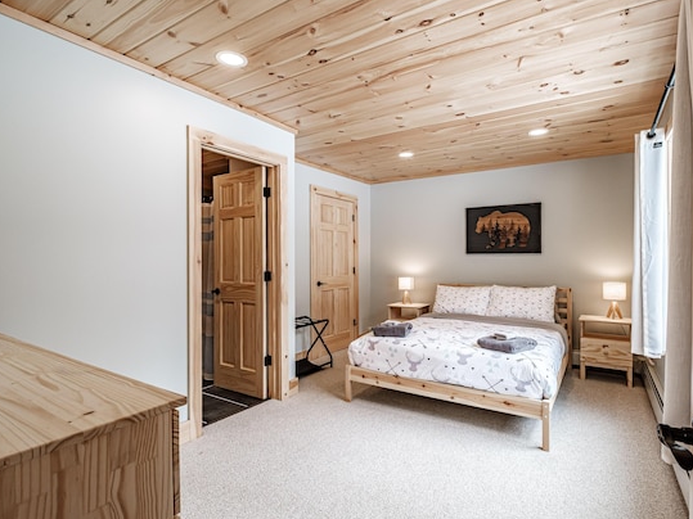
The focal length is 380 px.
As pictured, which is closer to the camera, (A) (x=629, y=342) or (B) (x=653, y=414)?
(B) (x=653, y=414)

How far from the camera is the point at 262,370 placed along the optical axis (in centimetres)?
348

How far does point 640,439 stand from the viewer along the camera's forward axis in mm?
2468

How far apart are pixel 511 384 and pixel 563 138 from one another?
8.24 ft

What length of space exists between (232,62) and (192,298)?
5.11ft

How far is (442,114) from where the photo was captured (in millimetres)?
3087

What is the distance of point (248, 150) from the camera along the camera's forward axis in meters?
3.13

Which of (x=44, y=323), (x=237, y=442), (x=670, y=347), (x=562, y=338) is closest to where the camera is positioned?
(x=670, y=347)

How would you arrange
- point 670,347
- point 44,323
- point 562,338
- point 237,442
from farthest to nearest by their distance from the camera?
1. point 562,338
2. point 237,442
3. point 44,323
4. point 670,347

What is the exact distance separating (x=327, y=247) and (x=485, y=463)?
3.33 m

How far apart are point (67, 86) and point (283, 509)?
2503 millimetres

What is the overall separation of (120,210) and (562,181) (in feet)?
14.6

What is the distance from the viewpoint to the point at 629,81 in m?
2.42

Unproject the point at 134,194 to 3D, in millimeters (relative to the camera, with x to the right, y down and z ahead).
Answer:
(-1293, -398, 2416)

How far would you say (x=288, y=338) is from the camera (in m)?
3.49

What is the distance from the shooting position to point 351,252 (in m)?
5.55

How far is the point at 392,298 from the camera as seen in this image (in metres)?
5.72

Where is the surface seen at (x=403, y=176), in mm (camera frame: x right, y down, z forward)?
(836, -1202, 5434)

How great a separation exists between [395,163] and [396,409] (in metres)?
2.94

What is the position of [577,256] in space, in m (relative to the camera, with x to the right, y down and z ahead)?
(2.74, -0.04, 4.27)

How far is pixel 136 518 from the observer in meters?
0.75

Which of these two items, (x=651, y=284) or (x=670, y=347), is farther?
(x=651, y=284)

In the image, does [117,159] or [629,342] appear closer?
[117,159]
